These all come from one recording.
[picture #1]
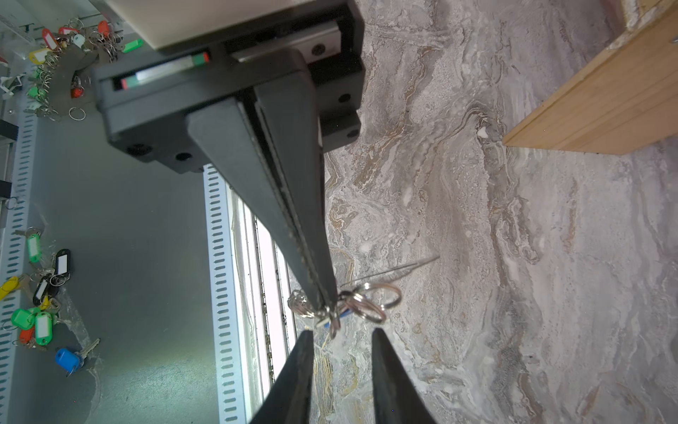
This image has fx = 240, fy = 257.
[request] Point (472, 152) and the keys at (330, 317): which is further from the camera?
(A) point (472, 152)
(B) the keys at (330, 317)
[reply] (A)
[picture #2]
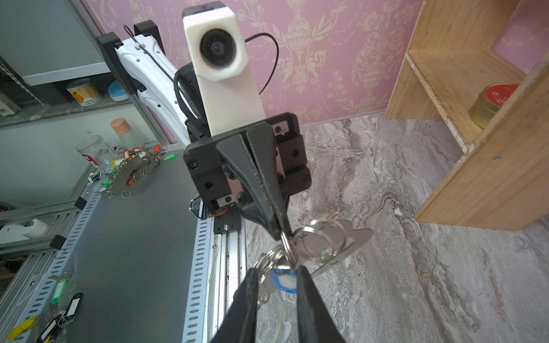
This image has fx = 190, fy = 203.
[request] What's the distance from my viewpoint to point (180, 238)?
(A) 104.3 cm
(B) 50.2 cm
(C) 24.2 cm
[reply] (B)
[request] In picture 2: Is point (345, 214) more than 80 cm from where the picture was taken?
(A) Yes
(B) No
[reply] (B)
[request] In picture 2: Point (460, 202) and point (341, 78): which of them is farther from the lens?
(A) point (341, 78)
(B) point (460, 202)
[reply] (A)
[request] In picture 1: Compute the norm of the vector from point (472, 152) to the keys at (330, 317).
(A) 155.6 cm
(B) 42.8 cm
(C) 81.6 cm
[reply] (B)
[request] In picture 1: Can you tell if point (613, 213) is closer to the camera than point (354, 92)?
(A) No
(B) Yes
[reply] (A)
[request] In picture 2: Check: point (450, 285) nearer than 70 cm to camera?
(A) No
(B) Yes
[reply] (B)
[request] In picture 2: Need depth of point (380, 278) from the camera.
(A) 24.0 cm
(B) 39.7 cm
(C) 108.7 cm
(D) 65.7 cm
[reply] (B)
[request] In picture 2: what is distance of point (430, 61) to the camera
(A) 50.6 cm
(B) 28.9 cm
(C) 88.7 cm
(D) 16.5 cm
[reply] (A)
